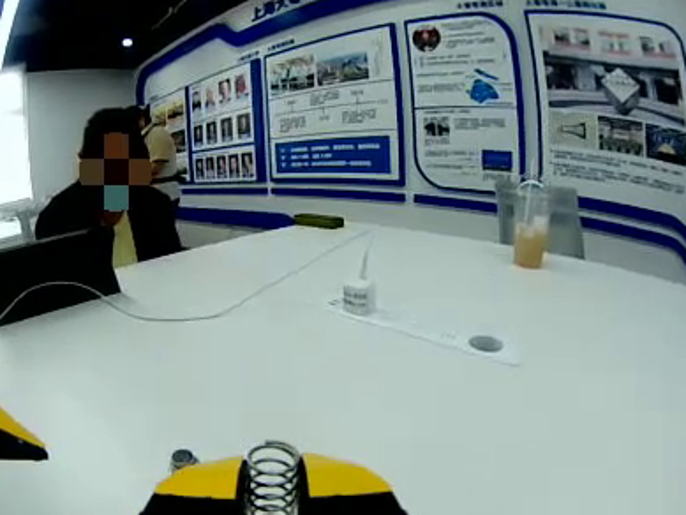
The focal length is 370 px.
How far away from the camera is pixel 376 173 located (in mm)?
2422

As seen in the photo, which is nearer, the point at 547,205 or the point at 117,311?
the point at 117,311

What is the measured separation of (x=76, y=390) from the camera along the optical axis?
0.269m

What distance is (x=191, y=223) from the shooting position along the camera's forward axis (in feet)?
12.811

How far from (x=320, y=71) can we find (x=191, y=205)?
217.6cm

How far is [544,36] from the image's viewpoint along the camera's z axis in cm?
154.0

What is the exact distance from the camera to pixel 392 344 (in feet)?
1.297

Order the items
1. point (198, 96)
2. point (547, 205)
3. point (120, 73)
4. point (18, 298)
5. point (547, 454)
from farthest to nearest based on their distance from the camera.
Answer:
point (120, 73)
point (198, 96)
point (547, 205)
point (18, 298)
point (547, 454)

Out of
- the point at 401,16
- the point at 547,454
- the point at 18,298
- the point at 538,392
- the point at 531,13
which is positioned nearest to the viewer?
the point at 547,454

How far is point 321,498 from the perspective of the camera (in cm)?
7.5

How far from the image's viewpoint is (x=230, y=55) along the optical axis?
9.574 ft

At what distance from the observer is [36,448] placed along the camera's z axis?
104 millimetres

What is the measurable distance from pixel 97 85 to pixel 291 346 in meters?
5.047

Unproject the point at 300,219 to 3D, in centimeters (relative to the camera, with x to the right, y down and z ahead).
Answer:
(-13.0, -11.9, 115.0)

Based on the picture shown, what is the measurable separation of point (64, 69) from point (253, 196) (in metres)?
3.207

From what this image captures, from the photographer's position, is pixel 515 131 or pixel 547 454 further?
pixel 515 131

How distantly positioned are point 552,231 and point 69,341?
1724 mm

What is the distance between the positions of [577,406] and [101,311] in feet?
2.006

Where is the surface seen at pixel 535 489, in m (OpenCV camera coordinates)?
(0.138, 0.148, 0.189)

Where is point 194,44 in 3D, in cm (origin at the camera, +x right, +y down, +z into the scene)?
(-141.7, -225.1, 317.1)

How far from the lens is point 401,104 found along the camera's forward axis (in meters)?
2.180

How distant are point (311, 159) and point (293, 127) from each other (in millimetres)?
302

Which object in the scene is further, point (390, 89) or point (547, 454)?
point (390, 89)
